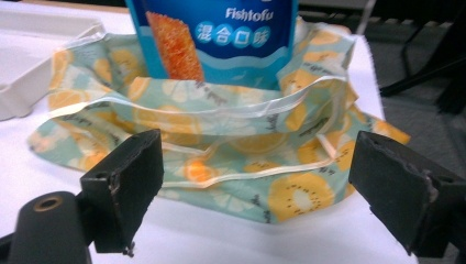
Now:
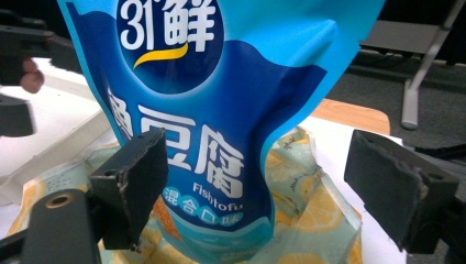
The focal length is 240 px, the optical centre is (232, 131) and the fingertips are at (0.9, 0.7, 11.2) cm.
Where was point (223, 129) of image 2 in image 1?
out of view
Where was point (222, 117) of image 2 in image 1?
out of view
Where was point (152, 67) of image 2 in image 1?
out of view
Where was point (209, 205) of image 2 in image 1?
[243, 23]
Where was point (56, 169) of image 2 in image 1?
[77, 42]
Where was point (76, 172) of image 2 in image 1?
[97, 47]
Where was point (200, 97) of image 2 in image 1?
out of view
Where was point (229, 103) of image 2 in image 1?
out of view
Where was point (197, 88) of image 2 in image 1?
out of view
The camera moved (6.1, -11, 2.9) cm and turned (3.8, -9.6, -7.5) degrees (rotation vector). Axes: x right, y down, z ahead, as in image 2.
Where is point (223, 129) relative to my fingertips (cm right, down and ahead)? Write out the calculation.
Same point in image 1: out of view, so can't triangulate
Depth by eye ~ 11.8 cm
Right of the camera = (x - centre x) * depth / focal length = (223 - 232) * 11.8 / 240 = -0.4 cm
Down from the camera = (y - centre y) * depth / focal length = (129 - 131) * 11.8 / 240 = -0.1 cm
From the fingertips = (right, down, depth) - fingertips = (-0.4, -0.1, 11.8) - (0.9, 0.7, 11.2) = (-1.3, -0.8, 0.6) cm
Is that point where the fingertips would close? maybe
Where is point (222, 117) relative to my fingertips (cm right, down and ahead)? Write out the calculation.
Same point in image 1: out of view, so can't triangulate
Depth by eye ~ 11.7 cm
Right of the camera = (x - centre x) * depth / focal length = (222 - 232) * 11.7 / 240 = -0.5 cm
Down from the camera = (y - centre y) * depth / focal length = (117 - 131) * 11.7 / 240 = -0.7 cm
From the fingertips = (right, down, depth) - fingertips = (-0.5, -0.7, 11.7) - (0.9, 0.7, 11.2) = (-1.4, -1.4, 0.5) cm
Is that point where the fingertips would close? maybe
